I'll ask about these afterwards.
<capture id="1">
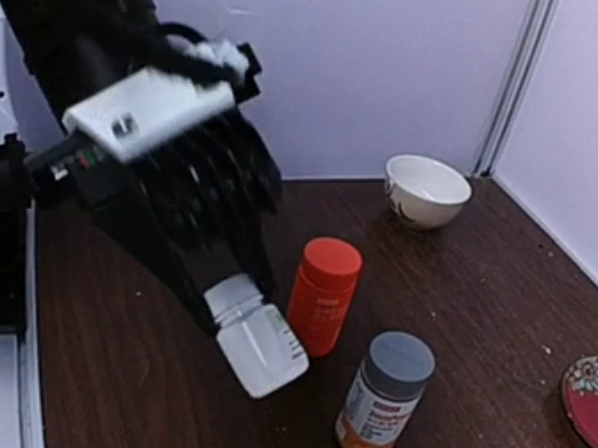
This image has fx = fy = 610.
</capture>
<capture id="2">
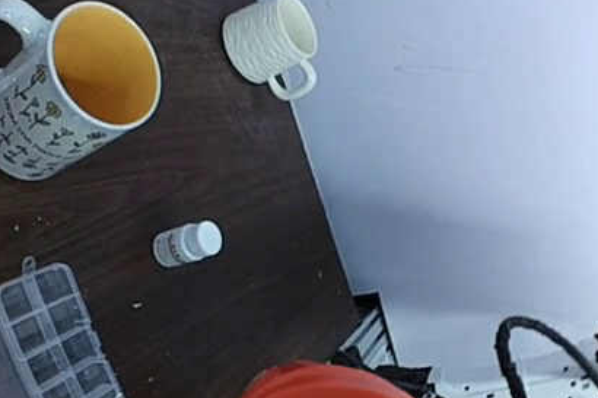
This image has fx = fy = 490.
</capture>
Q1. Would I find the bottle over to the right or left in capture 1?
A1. right

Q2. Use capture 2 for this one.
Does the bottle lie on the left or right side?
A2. left

